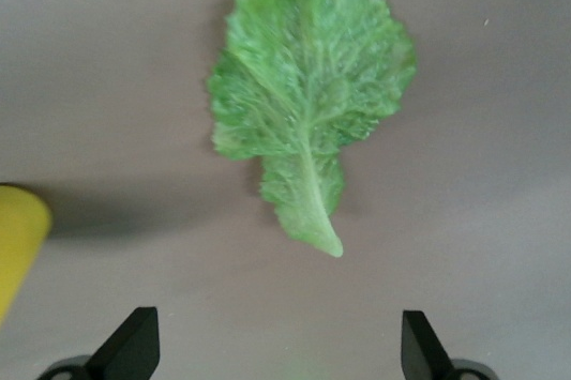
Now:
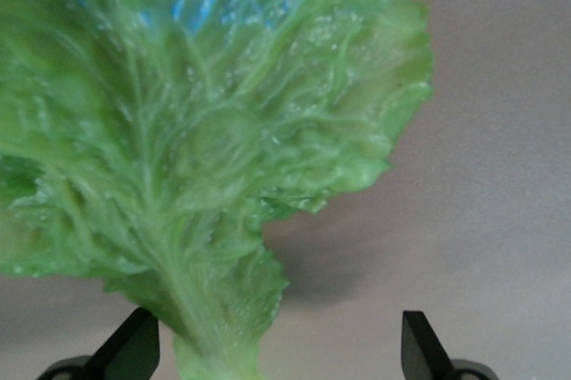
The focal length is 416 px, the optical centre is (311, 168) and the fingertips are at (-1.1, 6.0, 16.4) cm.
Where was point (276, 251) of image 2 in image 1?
[341, 164]
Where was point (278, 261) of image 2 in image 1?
[341, 171]
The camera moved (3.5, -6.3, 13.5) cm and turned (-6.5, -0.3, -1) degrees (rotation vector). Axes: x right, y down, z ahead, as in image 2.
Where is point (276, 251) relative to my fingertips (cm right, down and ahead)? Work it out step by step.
In image 1: (341, 164)
Lens distortion: small
Without the rotation = (341, 164) rotated by (6.5, 0.3, 1) degrees = (344, 117)
Shift in y = 117 − 251 = -134 px
Pixels from centre = 117 − 168 = -51 px
Depth = (focal length × move down − pixels from centre × move ahead) ÷ shift = (416 × (-6.3) − (-51) × 13.5) ÷ (-134) = (-2620.8 − (-688.5)) ÷ (-134) = -1932.3 ÷ (-134) = 14.4 cm
Right of the camera = (x − centre x) × depth ÷ focal length = (276 − 311) × 14.4 ÷ 416 = -1.2 cm
Down from the camera = (y − centre y) × depth ÷ focal length = (251 − 168) × 14.4 ÷ 416 = 2.9 cm
Offset = (right, down, depth) − fingertips = (-1.2, 2.9, 14.4) − (-1.1, 6.0, 16.4) = (-0.1, -3.1, -2.0) cm
Is that point where the fingertips would close? no
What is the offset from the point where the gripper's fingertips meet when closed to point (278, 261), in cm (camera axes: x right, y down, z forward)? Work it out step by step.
In image 1: (341, 171)
Lens distortion: small
Without the rotation = (341, 171) rotated by (6.5, 0.3, 1) degrees = (344, 124)
Shift in y = 124 − 261 = -137 px
Pixels from centre = 124 − 168 = -44 px
Depth = (focal length × move down − pixels from centre × move ahead) ÷ shift = (416 × (-6.3) − (-44) × 13.5) ÷ (-137) = (-2620.8 − (-594)) ÷ (-137) = -2026.8 ÷ (-137) = 14.8 cm
Right of the camera = (x − centre x) × depth ÷ focal length = (278 − 311) × 14.8 ÷ 416 = -1.2 cm
Down from the camera = (y − centre y) × depth ÷ focal length = (261 − 168) × 14.8 ÷ 416 = 3.3 cm
Offset = (right, down, depth) − fingertips = (-1.2, 3.3, 14.8) − (-1.1, 6.0, 16.4) = (-0.1, -2.7, -1.6) cm
Is that point where the fingertips would close? no
